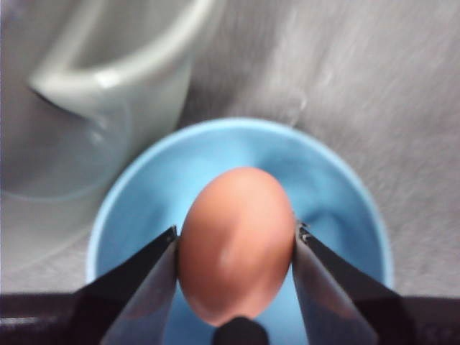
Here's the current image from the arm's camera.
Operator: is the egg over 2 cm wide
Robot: Yes.
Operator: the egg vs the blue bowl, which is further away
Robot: The blue bowl.
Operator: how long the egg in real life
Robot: 5.5 cm.
